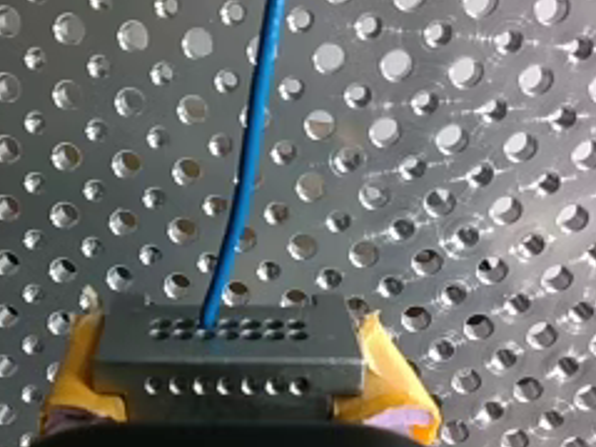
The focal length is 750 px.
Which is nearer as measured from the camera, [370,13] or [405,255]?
[370,13]

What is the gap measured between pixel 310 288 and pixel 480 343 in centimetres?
5.9

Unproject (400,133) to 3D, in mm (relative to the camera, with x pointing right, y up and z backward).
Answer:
(31, 28, -236)

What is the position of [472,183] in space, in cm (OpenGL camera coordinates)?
(5.4, 1.2, -24.1)

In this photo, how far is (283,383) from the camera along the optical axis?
0.117m

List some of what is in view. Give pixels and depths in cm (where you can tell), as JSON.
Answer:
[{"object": "perforated table", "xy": [559, 166], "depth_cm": 23.9}, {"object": "blue cable", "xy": [253, 128]}]

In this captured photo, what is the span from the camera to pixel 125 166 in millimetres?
242

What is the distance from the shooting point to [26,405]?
26.7cm

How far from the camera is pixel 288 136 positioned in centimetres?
23.6

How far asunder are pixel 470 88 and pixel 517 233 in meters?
0.049

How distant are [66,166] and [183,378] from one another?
14.4cm

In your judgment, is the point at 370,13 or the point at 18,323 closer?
the point at 370,13

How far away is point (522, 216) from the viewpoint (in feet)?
0.801

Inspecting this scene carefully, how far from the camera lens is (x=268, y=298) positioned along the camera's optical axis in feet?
0.830

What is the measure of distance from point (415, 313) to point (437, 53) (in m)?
0.085

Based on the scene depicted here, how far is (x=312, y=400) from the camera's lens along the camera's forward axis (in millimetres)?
118

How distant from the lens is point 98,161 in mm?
239

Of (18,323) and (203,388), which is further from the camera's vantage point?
(18,323)
